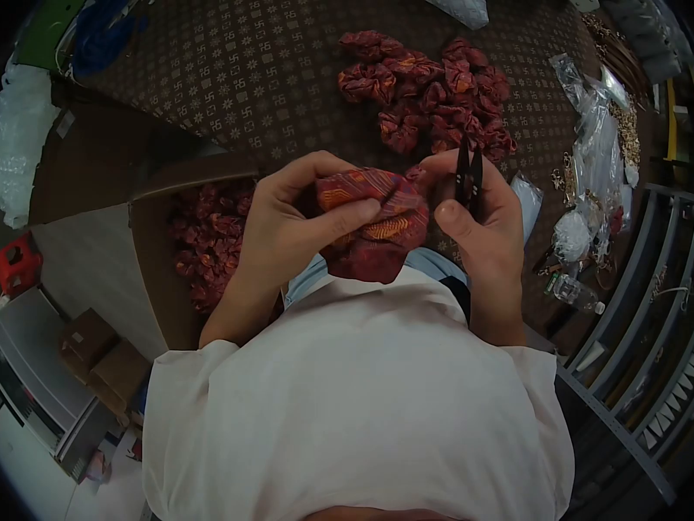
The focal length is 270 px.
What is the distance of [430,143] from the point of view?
0.46m

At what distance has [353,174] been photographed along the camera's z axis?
161 mm

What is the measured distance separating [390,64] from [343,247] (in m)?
0.40

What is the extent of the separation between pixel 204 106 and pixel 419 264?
495 millimetres

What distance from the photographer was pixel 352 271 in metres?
0.23

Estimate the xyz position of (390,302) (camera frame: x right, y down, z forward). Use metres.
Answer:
(0.039, 0.037, 0.235)

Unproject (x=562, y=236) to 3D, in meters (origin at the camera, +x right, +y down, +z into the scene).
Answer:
(0.567, -0.064, 0.531)

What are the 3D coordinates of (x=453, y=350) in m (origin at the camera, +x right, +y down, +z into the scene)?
(0.079, 0.068, 0.180)

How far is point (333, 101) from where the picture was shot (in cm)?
43.2

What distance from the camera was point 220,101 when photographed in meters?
0.41

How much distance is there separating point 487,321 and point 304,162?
0.760 feet

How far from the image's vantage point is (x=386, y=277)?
22.8 centimetres

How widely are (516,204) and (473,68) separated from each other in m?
0.49

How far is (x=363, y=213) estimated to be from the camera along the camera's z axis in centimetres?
17.5

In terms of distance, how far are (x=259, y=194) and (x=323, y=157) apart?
50mm

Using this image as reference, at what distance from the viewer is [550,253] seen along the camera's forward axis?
56.1 cm

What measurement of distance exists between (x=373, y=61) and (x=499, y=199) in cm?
40.3

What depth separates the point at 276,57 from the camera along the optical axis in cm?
39.2
